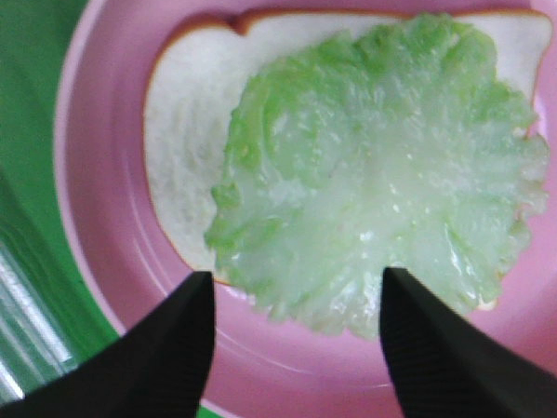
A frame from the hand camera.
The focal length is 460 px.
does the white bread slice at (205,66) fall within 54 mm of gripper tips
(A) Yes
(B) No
B
